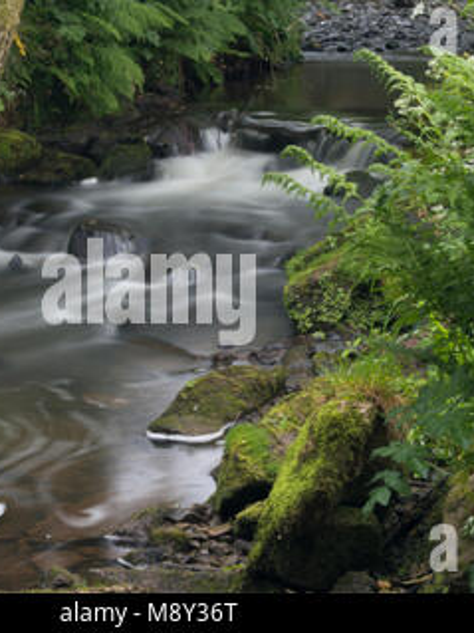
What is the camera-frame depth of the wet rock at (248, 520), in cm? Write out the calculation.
Opposite edges: (259, 501), (245, 540)
Actual size parallel to the image plane: about 17.2 cm
Size in pixels = sqrt((259 - 245)^2 + (540 - 501)^2) = 41 px
Focal length: about 970 px
Depth = focal length * actual size / size in pixels = 970 * 17.2 / 41 = 406.9 cm
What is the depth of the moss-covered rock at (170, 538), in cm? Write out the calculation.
Opposite edges: (149, 534), (190, 545)
Actual size parallel to the image plane: about 18.0 cm
Size in pixels = sqrt((190 - 149)^2 + (545 - 534)^2) = 42 px
Depth = focal length * actual size / size in pixels = 970 * 18.0 / 42 = 415.7 cm
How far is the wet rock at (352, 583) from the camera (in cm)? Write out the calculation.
Opposite edges: (331, 589), (373, 589)
Actual size parallel to the image plane: about 13.5 cm
Size in pixels = 373 - 331 = 42 px
Depth = focal length * actual size / size in pixels = 970 * 13.5 / 42 = 311.8 cm
